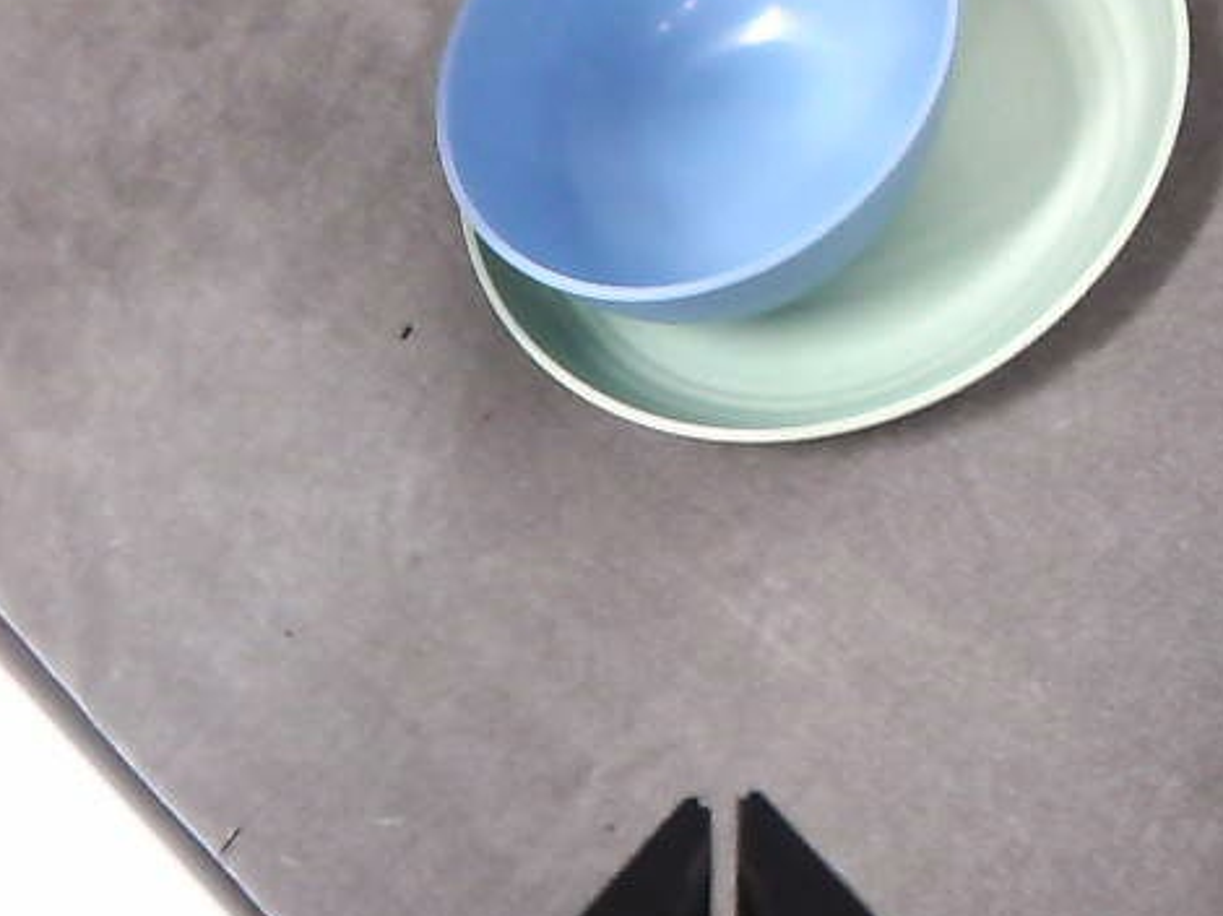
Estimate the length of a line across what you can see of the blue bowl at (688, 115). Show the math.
Physical span ~ 12.9 cm
Opposite edges: (438, 127), (932, 127)
Apparent span = 932 - 438 = 494 px
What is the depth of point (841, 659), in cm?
30.0
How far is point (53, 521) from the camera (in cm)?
38.8
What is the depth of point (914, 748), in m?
0.29
